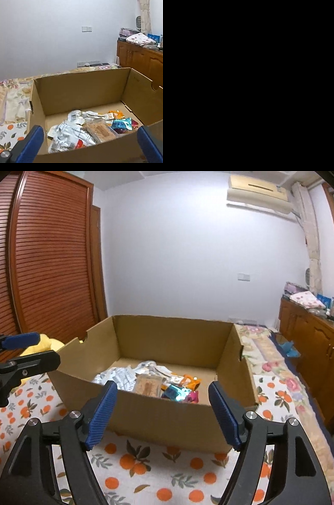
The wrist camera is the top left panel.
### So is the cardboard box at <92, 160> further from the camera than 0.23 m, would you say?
Nope

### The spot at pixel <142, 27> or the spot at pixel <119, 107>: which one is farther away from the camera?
The spot at pixel <142, 27>

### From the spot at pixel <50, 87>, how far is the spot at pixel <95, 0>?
2.002 m

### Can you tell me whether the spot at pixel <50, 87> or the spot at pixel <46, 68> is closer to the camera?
The spot at pixel <50, 87>

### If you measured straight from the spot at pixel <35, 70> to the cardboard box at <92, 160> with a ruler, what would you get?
2.011 m

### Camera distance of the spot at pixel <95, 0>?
1.819 m

